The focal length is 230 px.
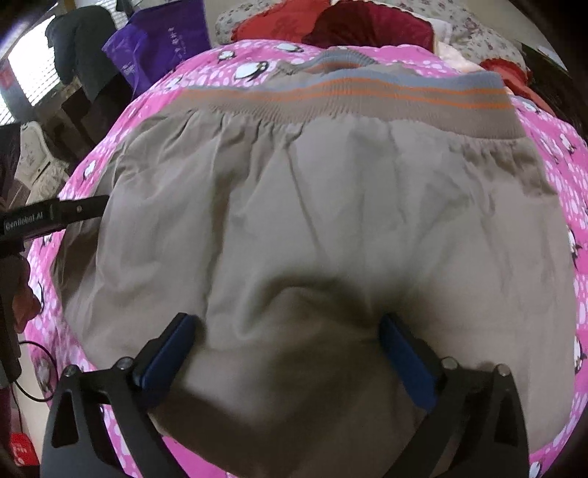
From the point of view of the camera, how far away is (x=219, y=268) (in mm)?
116

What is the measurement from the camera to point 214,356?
0.312 feet

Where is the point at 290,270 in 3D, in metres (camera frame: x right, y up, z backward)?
(0.003, -0.009, -0.104)

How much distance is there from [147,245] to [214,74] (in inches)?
10.60

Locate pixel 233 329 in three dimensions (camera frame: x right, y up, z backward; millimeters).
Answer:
(-24, -37, -101)

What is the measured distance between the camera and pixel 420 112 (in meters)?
0.116

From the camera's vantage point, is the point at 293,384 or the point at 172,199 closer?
the point at 293,384

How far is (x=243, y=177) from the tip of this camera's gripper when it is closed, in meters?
0.086

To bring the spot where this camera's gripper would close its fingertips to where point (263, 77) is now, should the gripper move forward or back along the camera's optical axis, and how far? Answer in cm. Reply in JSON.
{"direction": "forward", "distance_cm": 7.3}

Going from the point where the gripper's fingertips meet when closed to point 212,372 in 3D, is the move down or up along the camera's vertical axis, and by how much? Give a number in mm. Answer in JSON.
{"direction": "down", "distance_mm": 19}

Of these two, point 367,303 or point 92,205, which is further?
point 92,205

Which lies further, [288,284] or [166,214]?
[166,214]

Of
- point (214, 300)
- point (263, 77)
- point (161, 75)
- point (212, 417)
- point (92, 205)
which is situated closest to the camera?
point (212, 417)

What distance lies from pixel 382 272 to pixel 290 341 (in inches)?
2.11

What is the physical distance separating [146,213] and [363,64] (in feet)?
0.691

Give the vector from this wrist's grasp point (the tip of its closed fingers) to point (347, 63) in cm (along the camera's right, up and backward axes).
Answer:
(5.6, 20.7, -1.7)

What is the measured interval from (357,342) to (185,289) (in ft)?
0.303

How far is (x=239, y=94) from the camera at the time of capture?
16.4 cm

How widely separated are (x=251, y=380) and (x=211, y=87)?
257 mm

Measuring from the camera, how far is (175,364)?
0.083 m

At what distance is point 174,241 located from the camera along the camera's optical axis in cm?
12.2

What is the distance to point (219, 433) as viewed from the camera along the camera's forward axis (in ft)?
0.241

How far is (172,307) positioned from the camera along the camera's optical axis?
112mm

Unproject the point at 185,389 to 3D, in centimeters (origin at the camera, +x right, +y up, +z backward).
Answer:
(-4.6, -6.5, -8.4)

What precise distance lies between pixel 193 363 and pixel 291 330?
0.051 m

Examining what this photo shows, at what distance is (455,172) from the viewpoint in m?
0.106

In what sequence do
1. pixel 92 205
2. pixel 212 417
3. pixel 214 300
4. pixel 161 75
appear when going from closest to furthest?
pixel 212 417, pixel 214 300, pixel 92 205, pixel 161 75
